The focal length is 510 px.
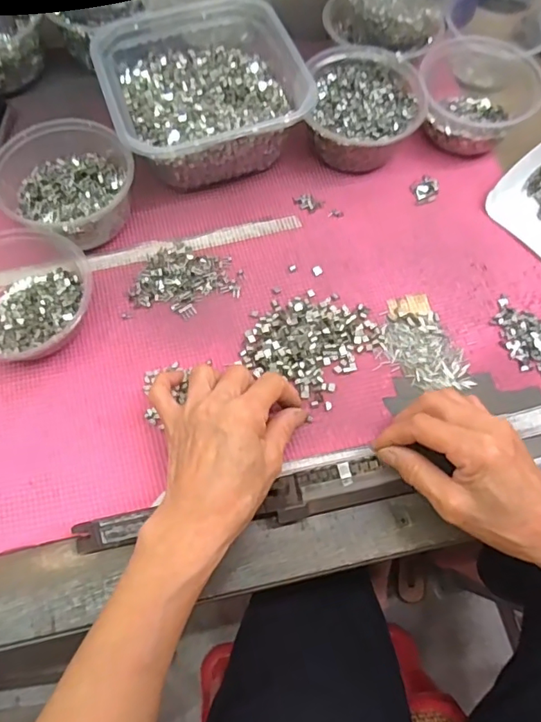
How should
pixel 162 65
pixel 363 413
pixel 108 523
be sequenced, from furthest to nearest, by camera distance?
pixel 162 65 > pixel 363 413 > pixel 108 523

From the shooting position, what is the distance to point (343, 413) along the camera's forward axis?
39.8 centimetres

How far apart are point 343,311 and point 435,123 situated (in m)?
0.212

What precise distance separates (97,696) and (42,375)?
235 mm

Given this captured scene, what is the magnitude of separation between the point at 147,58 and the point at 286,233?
0.215 metres

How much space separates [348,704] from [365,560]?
0.773ft

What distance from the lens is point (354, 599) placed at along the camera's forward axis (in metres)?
0.566

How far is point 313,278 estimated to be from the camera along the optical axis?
1.467ft

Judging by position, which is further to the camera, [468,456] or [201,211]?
[201,211]

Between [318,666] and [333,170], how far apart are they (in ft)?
1.600

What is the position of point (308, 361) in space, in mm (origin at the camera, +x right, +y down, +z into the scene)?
(30, 1, 409)

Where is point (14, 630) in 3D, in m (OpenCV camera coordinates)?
(-0.171, 0.180, 0.339)

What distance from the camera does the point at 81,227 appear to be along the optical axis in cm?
41.9

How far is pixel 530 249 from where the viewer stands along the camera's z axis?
1.517 ft

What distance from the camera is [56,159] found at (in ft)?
1.521

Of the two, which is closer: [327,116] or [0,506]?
[0,506]

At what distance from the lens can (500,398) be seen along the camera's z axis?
40.5 cm

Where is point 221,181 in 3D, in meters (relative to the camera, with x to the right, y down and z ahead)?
(-0.046, -0.172, 0.490)

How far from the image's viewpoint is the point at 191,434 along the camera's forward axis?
0.330 m

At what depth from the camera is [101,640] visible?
28.6cm

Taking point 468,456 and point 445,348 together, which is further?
point 445,348

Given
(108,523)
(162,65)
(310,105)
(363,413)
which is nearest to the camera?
(108,523)

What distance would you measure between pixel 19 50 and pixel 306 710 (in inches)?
27.32
